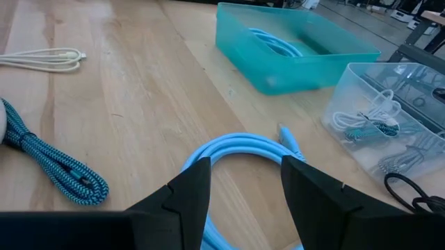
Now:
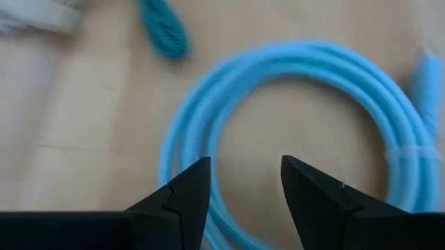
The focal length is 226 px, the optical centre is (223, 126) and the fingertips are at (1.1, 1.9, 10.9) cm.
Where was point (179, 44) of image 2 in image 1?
[97, 193]
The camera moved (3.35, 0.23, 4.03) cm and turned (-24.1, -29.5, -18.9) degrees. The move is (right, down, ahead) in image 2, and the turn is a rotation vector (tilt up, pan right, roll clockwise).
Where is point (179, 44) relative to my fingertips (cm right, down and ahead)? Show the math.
In image 1: (97, 193)
Lens distortion: small
Corrected for the turn = (97, 193) rotated by (24.1, 29.5, 18.9) degrees = (227, 73)
Shift in x = 227 - 179 = 48 px
Pixels from centre = 227 - 223 = 4 px
Depth = (focal length * move right - pixels from centre * move ahead) / shift = (226 * 3.35 - 4 * 4.03) / 48 = (757.1 - 16.12) / 48 = 740.98 / 48 = 15.4 cm
Right of the camera = (x - centre x) * depth / focal length = (179 - 223) * 15.4 / 226 = -3.0 cm
Down from the camera = (y - centre y) * depth / focal length = (44 - 126) * 15.4 / 226 = -5.6 cm
From the fingertips = (right, down, depth) - fingertips = (-3.0, -5.6, 15.4) - (1.1, 1.9, 10.9) = (-4.1, -7.5, 4.5) cm
Would the fingertips close on that exact spot? no
